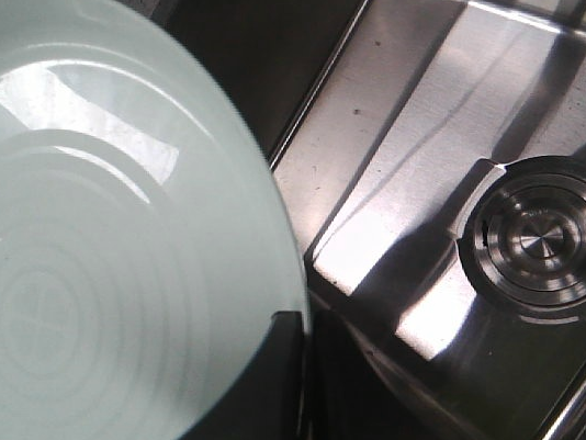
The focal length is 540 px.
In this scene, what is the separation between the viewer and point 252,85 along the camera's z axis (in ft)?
1.721

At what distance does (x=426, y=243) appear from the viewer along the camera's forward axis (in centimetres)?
50.5

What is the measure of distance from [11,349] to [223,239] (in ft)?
0.257

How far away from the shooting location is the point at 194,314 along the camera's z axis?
154mm

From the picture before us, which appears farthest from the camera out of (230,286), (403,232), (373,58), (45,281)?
(373,58)

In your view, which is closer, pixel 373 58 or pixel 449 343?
pixel 449 343

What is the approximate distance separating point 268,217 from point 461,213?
40.5cm

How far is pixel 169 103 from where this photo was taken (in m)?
0.148

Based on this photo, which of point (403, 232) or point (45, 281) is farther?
point (403, 232)

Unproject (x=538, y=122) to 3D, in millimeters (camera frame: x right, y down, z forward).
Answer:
(216, -86, 469)

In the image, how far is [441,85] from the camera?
0.526m

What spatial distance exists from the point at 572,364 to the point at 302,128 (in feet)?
1.134

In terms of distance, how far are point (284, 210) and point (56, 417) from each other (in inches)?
4.22

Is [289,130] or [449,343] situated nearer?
[449,343]

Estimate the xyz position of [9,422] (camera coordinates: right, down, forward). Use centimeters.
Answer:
(-8.8, 6.3, 17.1)

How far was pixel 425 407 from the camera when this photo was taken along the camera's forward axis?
1.533ft

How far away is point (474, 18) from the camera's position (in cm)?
51.4

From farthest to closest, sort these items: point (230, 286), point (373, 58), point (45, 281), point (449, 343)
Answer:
point (373, 58)
point (449, 343)
point (45, 281)
point (230, 286)

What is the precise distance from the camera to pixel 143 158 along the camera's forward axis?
0.159 metres

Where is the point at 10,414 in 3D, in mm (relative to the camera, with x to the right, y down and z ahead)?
(-87, 60, 171)

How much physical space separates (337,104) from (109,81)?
1.449 feet

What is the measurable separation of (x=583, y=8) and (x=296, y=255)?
0.420 meters

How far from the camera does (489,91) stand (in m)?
0.498
